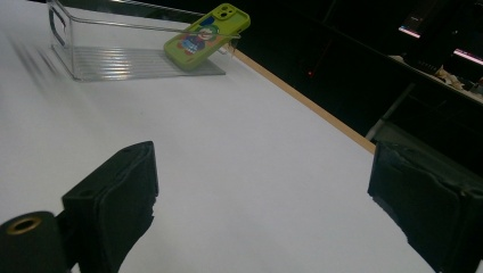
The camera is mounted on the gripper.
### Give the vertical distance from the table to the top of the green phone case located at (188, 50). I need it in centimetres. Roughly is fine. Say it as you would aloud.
ten centimetres

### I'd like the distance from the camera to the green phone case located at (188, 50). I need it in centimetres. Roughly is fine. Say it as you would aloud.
thirty-nine centimetres

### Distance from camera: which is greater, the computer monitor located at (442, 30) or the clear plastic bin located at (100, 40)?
the computer monitor

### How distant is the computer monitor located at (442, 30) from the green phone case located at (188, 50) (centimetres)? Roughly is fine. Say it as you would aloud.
one hundred ten centimetres

